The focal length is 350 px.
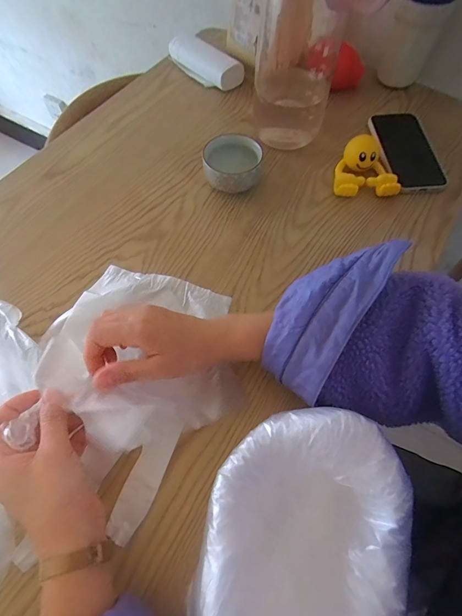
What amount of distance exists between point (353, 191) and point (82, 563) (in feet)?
1.627

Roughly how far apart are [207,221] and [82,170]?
0.695 ft

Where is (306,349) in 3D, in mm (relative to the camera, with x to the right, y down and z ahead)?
(65, 36, 300)

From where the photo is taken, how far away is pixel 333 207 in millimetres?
493

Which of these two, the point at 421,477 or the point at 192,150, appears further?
the point at 192,150

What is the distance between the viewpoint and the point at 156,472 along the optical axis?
32.9 centimetres

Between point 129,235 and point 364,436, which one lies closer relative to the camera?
point 364,436

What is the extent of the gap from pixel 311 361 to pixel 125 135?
46.6cm

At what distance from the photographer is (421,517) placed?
413 millimetres

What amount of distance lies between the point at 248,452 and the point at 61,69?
1326 millimetres

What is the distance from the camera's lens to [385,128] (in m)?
0.606

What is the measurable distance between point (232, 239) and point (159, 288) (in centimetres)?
12.2

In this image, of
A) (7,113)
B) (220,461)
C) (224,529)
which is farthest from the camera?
(7,113)

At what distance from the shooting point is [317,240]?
0.469m

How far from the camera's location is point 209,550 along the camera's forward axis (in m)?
0.222

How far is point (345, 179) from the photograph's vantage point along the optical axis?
481mm

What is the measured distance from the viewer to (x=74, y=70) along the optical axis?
42.30 inches

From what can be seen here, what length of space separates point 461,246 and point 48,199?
3.080 feet

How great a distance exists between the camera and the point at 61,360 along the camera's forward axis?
0.346m

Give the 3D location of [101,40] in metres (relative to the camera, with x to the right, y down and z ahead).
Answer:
(-0.350, -0.722, 0.941)

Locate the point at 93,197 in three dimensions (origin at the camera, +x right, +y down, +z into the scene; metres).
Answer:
(-0.195, -0.158, 0.496)

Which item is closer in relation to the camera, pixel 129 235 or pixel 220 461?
pixel 220 461

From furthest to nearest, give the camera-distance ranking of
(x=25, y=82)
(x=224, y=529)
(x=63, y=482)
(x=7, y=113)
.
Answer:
1. (x=7, y=113)
2. (x=25, y=82)
3. (x=63, y=482)
4. (x=224, y=529)
